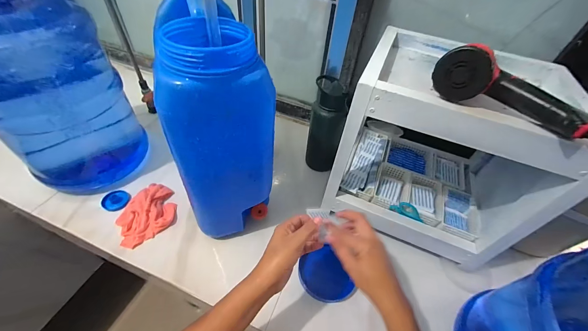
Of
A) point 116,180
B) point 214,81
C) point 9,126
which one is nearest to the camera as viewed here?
point 214,81

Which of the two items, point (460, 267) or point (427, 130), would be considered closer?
point (427, 130)

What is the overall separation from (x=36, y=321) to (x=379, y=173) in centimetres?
111.0

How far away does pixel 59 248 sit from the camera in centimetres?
78.9

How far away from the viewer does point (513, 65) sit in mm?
512

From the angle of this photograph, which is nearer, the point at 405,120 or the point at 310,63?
the point at 405,120

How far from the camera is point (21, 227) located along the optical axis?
67.5 centimetres

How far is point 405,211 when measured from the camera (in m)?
0.56

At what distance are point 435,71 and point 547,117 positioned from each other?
5.71 inches

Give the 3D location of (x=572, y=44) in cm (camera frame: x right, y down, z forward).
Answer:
(57.8, -25.2, 52.7)

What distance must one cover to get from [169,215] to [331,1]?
2.108 feet

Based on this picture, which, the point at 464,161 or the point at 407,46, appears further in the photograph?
the point at 464,161

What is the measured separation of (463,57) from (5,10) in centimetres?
72.5

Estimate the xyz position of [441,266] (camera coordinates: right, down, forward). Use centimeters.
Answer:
(33.0, 22.7, 56.9)

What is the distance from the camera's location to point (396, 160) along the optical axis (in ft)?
2.33

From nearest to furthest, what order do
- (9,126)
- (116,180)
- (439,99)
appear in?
(439,99)
(9,126)
(116,180)

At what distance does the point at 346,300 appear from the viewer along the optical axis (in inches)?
19.57

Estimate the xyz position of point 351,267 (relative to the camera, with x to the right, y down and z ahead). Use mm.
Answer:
(81, 144, 360)

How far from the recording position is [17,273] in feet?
2.27

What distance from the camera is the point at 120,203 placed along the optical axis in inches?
23.95

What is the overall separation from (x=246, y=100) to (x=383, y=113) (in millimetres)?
211

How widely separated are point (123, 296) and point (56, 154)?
0.83m

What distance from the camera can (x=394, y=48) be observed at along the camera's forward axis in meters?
0.57
